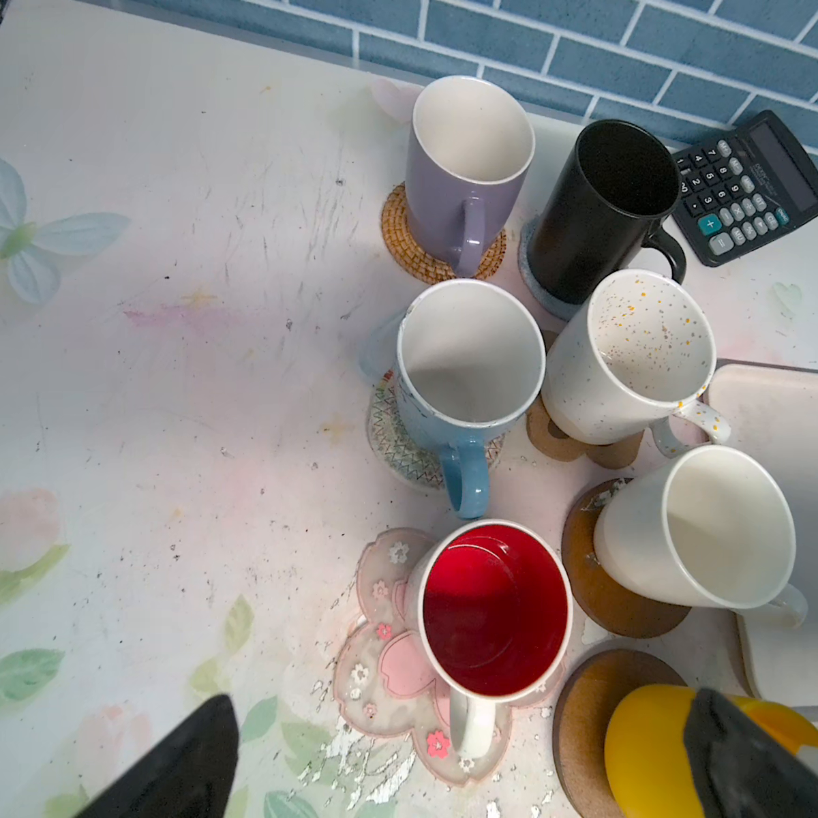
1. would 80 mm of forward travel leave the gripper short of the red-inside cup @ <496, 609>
Yes.
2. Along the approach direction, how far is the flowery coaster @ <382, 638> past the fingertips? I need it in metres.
0.153
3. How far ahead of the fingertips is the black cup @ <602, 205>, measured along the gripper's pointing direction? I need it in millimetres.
281
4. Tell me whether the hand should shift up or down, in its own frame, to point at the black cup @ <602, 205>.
up
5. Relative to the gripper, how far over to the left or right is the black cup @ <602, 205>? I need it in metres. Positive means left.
-0.099
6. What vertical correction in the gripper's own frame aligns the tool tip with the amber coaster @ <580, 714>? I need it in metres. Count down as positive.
0.202
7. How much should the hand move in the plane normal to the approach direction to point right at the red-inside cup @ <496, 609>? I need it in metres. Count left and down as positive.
-0.027, 0.146
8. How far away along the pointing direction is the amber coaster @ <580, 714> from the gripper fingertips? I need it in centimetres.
13.7
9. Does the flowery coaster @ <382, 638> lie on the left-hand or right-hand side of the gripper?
left
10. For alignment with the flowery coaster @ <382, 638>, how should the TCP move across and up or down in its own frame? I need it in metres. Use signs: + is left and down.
0.048, 0.150
